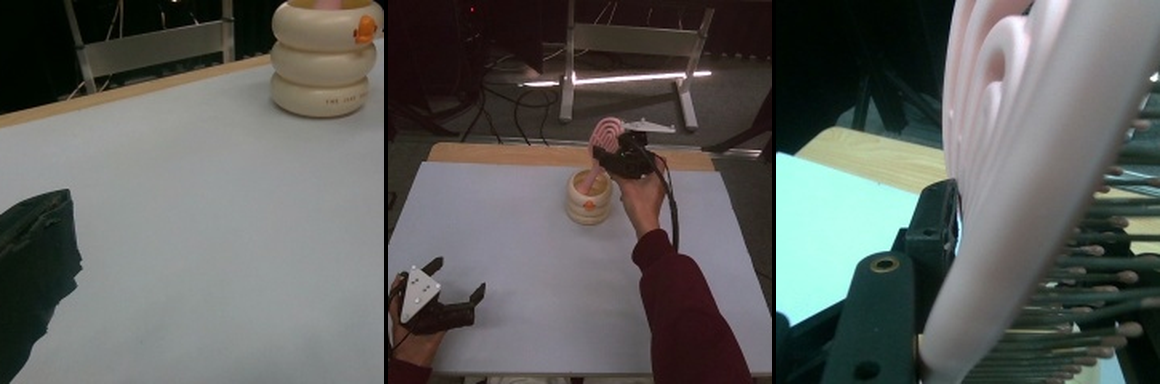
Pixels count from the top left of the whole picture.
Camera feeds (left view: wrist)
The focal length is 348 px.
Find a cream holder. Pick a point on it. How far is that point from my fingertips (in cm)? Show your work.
Where the fingertips would meet: pixel (244, 211), depth ≈ 11.2 cm
Cream holder: pixel (323, 61), depth ≈ 31.3 cm
Ahead = object depth − fingertip depth = 31.3 − 11.2 = 20.1 cm
Right of the fingertips ≈ 9.1 cm
Down from the fingertips ≈ -12.4 cm
Straight-line distance = √(ahead² + right² + down²) = √(20.1² + 9.1² + (-12.4)²) = 25.3 cm
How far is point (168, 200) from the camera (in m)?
0.257
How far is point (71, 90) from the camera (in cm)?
168.8
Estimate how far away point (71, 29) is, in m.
1.482
